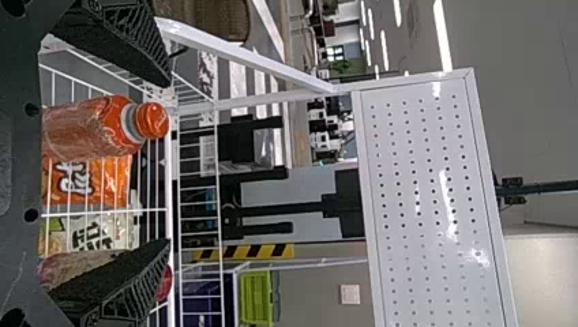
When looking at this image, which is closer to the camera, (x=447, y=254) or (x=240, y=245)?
(x=447, y=254)

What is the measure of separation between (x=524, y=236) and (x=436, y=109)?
1.923 metres

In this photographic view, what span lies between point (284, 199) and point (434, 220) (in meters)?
1.851

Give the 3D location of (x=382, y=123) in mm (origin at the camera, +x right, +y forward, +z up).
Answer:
(148, 469, 62)

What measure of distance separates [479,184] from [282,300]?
1865mm

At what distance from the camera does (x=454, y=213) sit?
0.432 meters

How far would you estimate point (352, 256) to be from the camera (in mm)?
1946

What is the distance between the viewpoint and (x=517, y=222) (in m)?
2.262

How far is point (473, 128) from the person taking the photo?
1.433ft

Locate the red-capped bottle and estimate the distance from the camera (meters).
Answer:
(74, 265), 0.282 meters

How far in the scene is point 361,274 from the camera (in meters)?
1.921

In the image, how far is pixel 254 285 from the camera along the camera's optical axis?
1.752m

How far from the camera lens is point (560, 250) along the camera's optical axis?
5.788 ft

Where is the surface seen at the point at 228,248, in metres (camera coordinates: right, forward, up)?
(-0.449, 2.175, -0.638)

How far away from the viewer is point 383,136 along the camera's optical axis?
0.467 meters

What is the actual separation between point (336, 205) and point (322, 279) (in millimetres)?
869

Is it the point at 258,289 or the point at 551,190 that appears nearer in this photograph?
the point at 551,190

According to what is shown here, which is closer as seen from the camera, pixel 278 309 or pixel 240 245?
pixel 278 309
